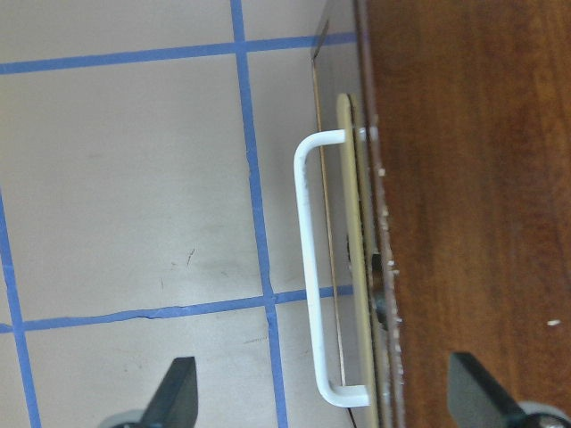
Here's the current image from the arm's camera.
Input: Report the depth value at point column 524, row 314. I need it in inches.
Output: Looks like 8in.
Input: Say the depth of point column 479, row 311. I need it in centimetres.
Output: Looks like 19cm.
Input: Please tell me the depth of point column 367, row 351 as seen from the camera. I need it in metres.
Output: It's roughly 0.23m from the lens.
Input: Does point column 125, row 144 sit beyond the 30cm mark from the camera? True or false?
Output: True.
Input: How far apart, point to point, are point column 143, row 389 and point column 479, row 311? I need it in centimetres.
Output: Estimated: 34cm.
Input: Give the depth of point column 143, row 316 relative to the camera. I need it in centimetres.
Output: Looks like 40cm.
